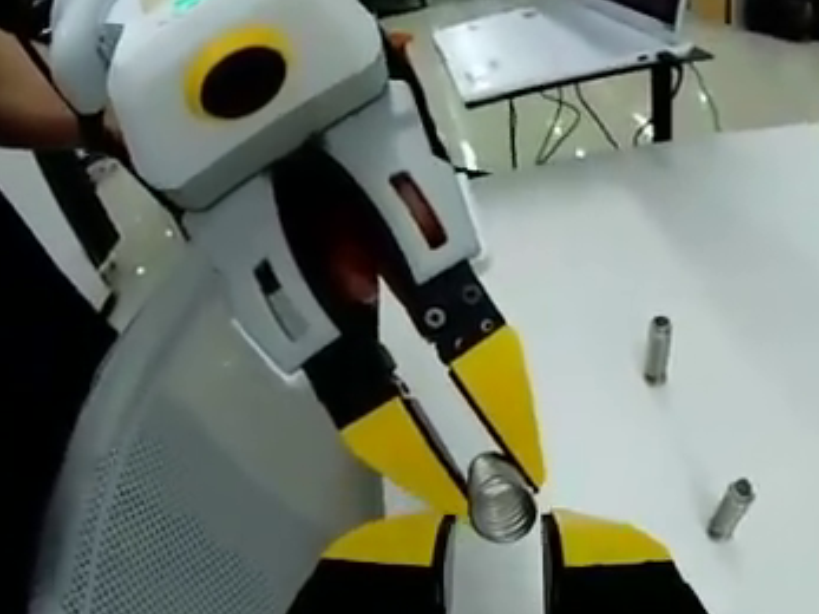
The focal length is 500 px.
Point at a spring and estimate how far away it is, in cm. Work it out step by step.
Pixel: (499, 497)
Endpoints: (469, 499), (535, 494)
Size in pixels = sqrt((535 - 469)^2 + (499 - 494)^2) = 66 px
Real size ≈ 1.8 cm
Distance from the camera = focal length * real size / size in pixels = 500 * 1.8 / 66 = 13.6 cm
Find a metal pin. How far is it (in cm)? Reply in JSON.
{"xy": [730, 508], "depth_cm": 22.2}
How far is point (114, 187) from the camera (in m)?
3.502
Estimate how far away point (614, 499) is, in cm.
28.2
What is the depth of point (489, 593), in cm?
25.0
